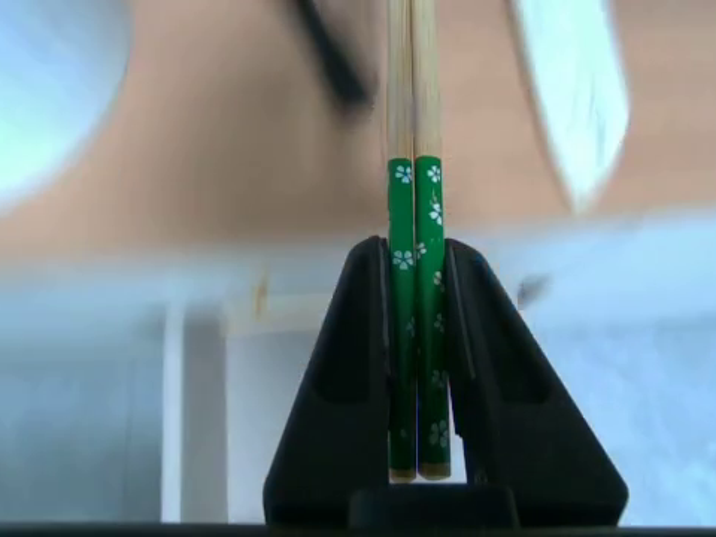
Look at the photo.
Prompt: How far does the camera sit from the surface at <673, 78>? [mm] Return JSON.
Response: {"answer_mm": 237}

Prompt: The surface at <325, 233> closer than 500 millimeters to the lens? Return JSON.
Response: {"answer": true}

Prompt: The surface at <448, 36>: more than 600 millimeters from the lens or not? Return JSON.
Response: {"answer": false}

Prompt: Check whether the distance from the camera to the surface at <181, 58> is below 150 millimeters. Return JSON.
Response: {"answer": false}

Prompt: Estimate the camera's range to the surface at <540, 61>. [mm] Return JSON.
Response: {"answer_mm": 231}

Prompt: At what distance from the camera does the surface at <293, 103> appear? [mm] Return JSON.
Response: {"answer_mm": 238}

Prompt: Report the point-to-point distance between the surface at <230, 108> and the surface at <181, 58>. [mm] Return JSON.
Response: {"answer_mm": 38}

